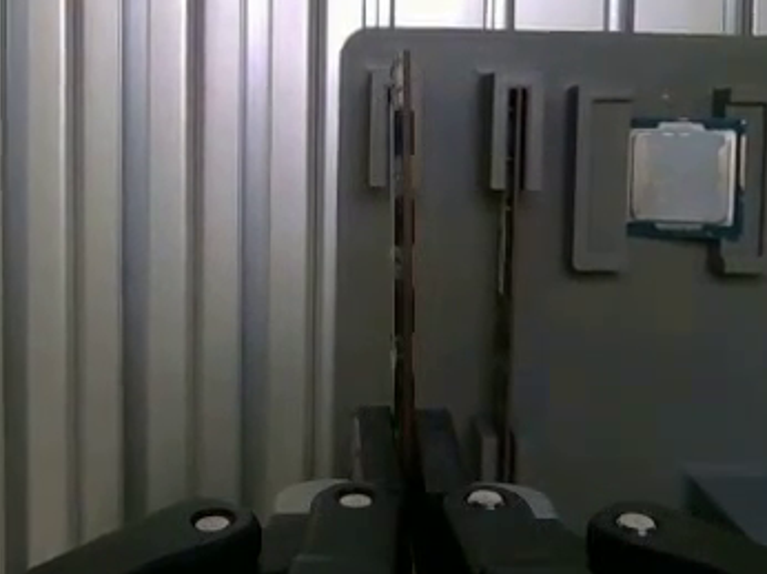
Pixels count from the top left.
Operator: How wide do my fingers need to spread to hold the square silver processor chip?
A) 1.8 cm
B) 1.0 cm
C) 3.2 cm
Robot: C
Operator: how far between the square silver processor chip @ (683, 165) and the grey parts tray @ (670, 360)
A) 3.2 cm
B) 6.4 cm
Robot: B
